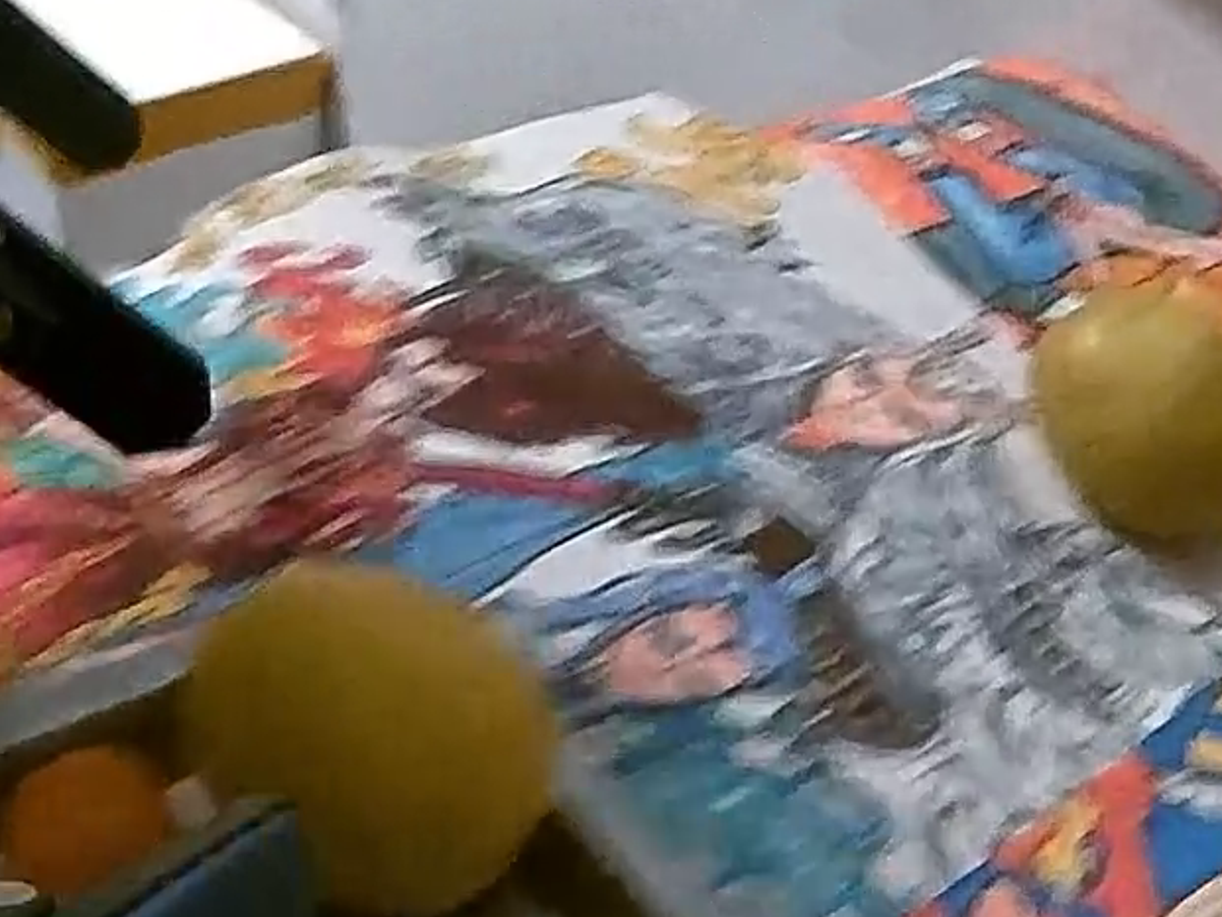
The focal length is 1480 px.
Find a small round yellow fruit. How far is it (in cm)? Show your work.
Position in the image: (351, 693)
Edges: (245, 598), (511, 861)
Apparent span = √((511 − 245)² + (861 − 598)²) = 374 px
Physical span ≈ 5.9 cm
Depth = focal length × physical span ÷ apparent span = 1480 × 5.9 ÷ 374 = 23.3 cm
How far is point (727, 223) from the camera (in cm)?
40.5
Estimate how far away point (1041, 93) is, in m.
0.526
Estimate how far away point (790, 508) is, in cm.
32.8
